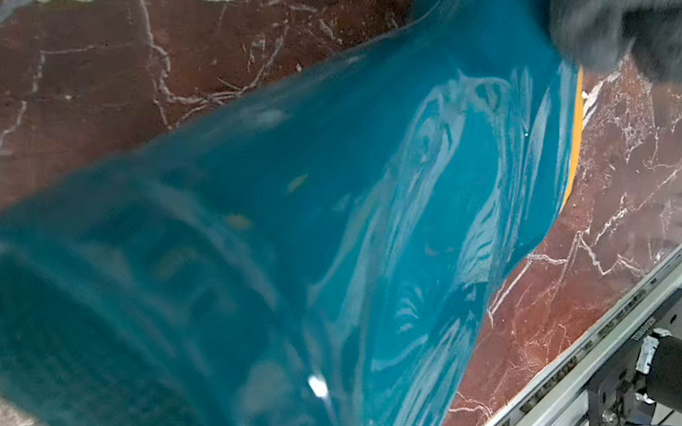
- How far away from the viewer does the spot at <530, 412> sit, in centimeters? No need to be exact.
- The spot at <530, 412> sits about 43 centimeters away.
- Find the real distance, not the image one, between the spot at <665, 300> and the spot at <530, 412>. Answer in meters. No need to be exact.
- Estimated: 0.23 meters.
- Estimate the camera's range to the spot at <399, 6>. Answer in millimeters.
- It's roughly 247 millimeters from the lens.
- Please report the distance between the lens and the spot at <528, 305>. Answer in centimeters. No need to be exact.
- Roughly 38 centimeters from the viewpoint.
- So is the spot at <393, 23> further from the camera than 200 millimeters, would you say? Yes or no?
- yes
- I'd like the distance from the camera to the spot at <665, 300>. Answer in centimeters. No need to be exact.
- It's 54 centimeters away.
